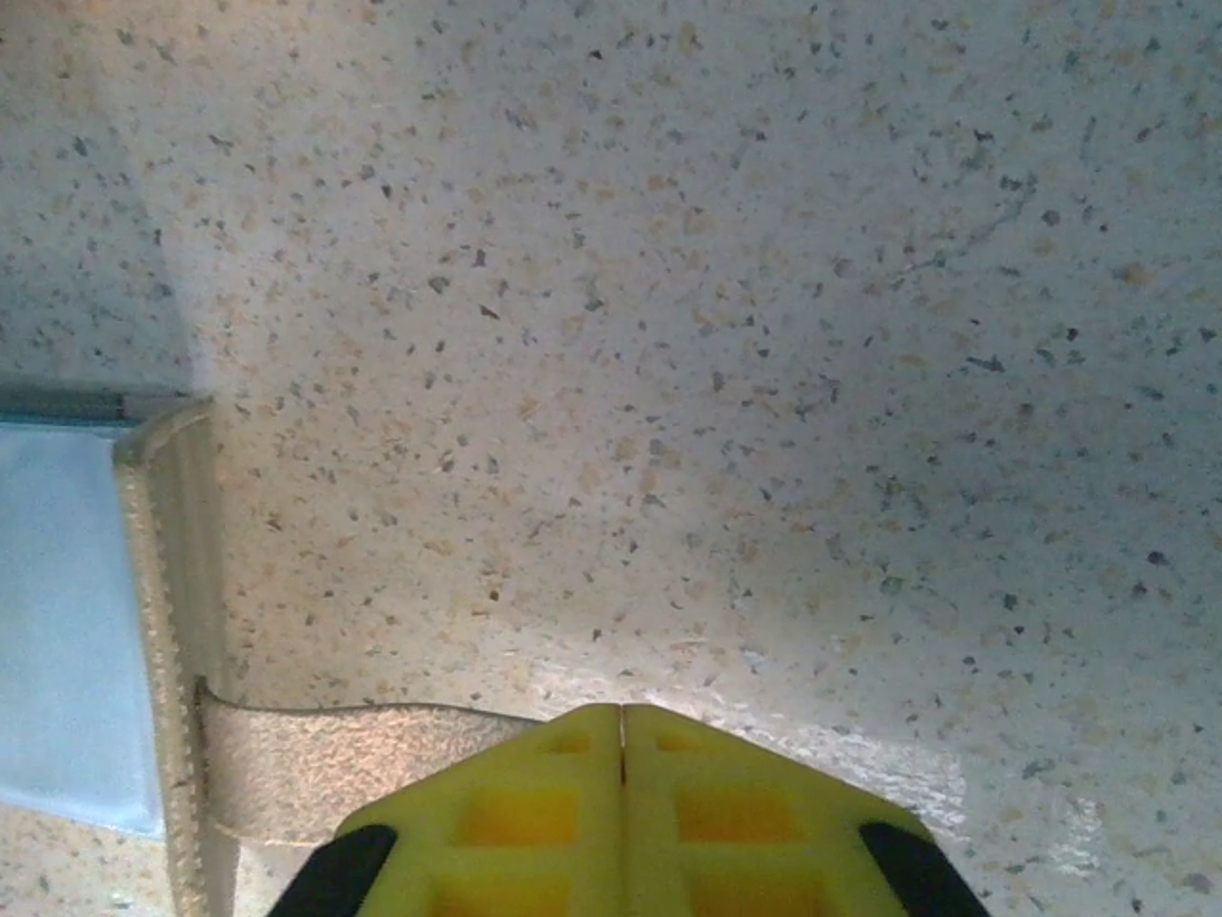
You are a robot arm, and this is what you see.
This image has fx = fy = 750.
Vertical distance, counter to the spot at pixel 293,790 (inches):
0.6
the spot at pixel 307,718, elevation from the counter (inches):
0.6
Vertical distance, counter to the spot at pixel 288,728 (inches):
0.6
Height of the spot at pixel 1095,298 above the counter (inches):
0.0
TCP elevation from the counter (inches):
1.7
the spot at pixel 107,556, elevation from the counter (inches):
0.6
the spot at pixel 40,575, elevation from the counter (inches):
0.6
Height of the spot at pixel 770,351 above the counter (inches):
0.0
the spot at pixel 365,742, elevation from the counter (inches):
0.6
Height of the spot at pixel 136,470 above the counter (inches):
0.9
